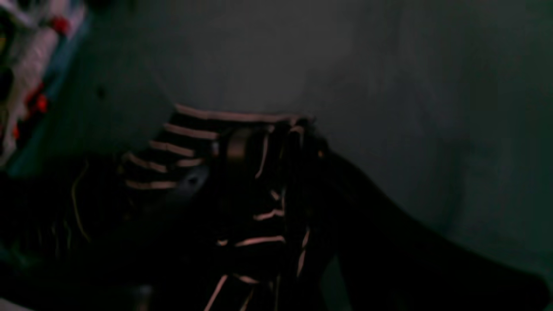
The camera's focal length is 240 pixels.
[request] Does point (326,32) sit beyond the 500 mm mark from the camera? (yes/no)
[reply] No
[request] In this picture, how far from the camera is the table at (389,86), in millimetres?
[reply] 213
[request] Which of the two, point (390,71) or point (250,65), is further from the camera?
[reply] point (250,65)
